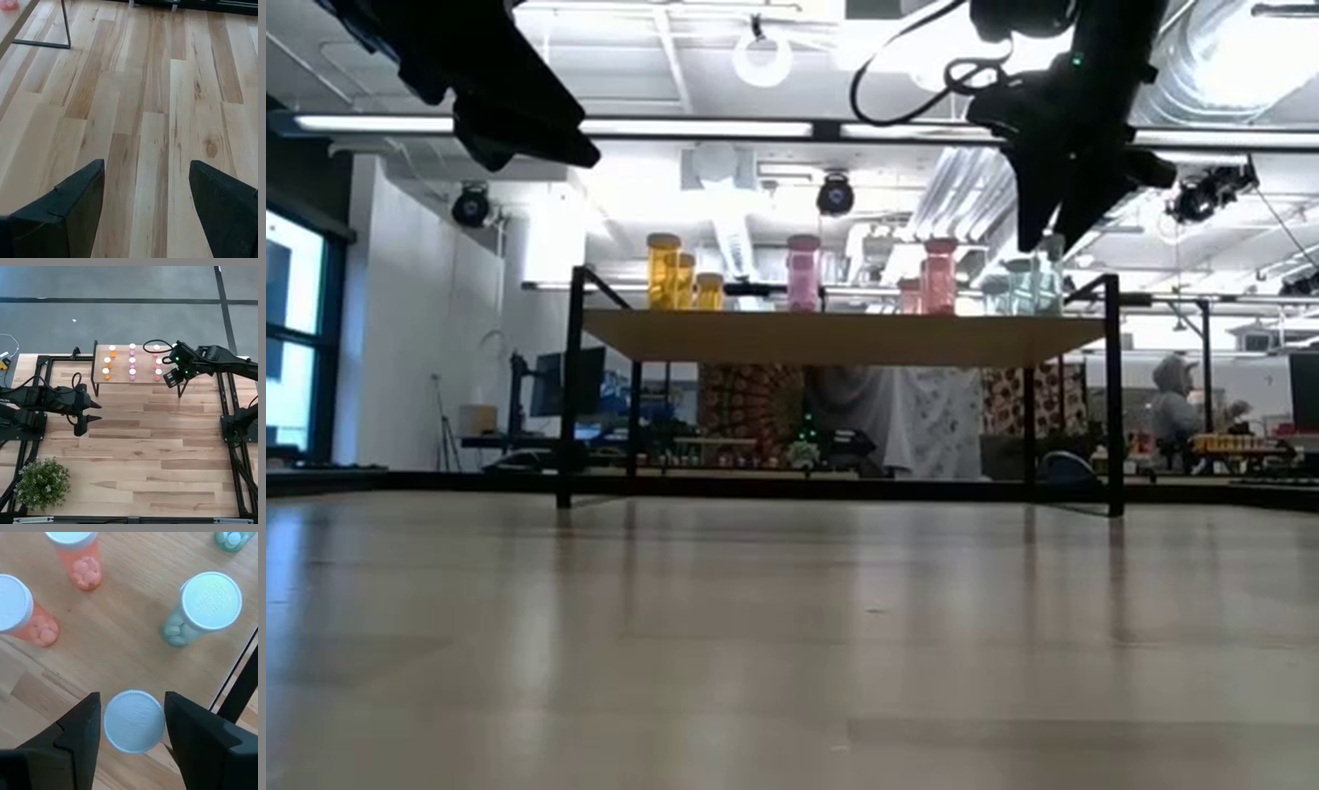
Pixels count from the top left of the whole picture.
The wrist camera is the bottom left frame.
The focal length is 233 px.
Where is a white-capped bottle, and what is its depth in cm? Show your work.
Location: (133, 721)
Opposite edges: (134, 690), (134, 753)
Span in the image = 753 - 690 = 63 px
True span: about 2.6 cm
Depth = focal length * true span / span in the image = 233 * 2.6 / 63 = 9.6 cm
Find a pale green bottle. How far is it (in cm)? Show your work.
Location: (206, 604)
Opposite edges: (186, 580), (209, 631)
Span in the image = sqrt((209 - 186)^2 + (631 - 580)^2) = 56 px
True span: about 2.5 cm
Depth = focal length * true span / span in the image = 233 * 2.5 / 56 = 10.4 cm
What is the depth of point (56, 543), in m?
0.10
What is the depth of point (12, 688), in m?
0.31
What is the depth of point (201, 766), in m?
0.07
